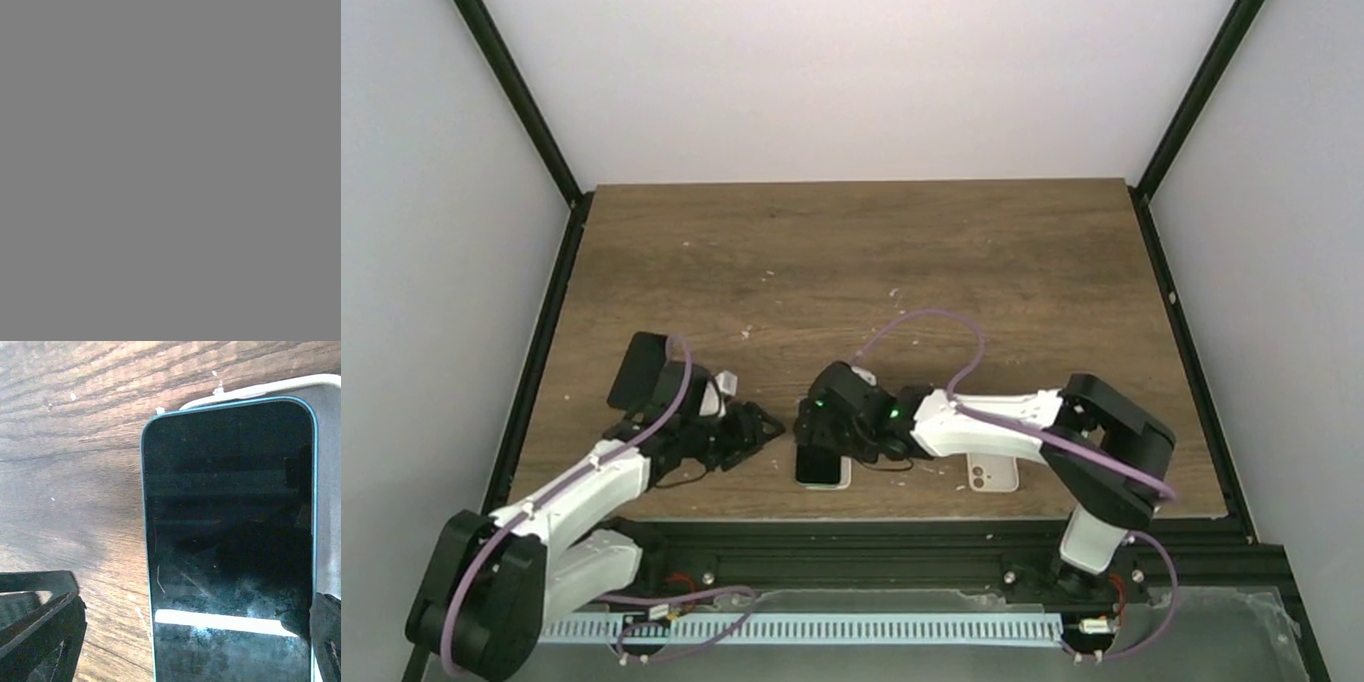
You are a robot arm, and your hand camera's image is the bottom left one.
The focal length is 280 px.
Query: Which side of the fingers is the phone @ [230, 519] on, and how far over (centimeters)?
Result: Right 1.3 cm
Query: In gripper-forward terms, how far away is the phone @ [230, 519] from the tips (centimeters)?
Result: Around 2.5 cm
